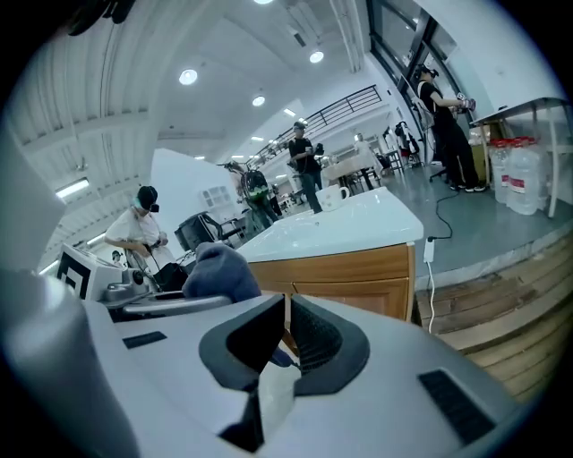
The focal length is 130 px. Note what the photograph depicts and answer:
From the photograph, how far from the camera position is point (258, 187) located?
1.839 metres

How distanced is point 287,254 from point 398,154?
5.404 metres

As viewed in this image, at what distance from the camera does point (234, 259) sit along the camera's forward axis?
0.129 meters

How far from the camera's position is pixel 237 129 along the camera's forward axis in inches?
181.70

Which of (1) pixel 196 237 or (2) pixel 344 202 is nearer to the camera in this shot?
(2) pixel 344 202

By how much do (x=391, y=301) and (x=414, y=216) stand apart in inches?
7.32

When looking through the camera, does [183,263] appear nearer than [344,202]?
No

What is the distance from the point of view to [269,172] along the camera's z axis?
19.637 ft

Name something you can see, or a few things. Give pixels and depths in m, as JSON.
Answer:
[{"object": "cloth", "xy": [219, 274], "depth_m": 0.118}, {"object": "doors", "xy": [363, 297], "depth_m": 0.277}]

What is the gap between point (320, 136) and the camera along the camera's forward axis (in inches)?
196.06

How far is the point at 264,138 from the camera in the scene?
5423 mm

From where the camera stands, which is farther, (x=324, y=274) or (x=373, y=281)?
(x=324, y=274)

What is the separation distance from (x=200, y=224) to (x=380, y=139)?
625.9cm

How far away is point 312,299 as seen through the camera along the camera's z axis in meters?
0.093

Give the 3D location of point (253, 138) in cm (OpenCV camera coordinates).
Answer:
(-152.0, -410.0, 534.4)

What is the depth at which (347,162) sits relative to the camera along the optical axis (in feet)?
5.099

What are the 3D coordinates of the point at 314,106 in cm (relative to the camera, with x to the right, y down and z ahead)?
(112.8, -514.7, 445.1)

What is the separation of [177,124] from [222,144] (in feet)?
6.864
